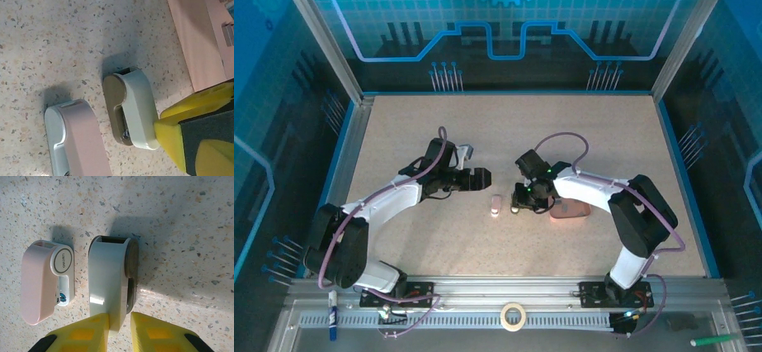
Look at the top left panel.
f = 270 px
Q1. Along the direction of approach, how far does the staples at [229, 33] lie ahead of the tips?
a. 9.7 inches
b. 67.8 inches
c. 18.6 inches
d. 35.5 inches
A1. a

Q2. What's the approach distance from the fingertips to the pink tray at [196, 54]?
a. 31.9 inches
b. 68.0 inches
c. 15.0 inches
d. 7.1 inches
A2. d

Q3. Tell me the sideways offset of the pink tray at [196, 54] relative to the end effector.
a. 4.6 inches left
b. 4.6 inches right
A3. b

Q4. Does reaching the staples at [229, 33] mean moving the hand left or right?
a. left
b. right
A4. b

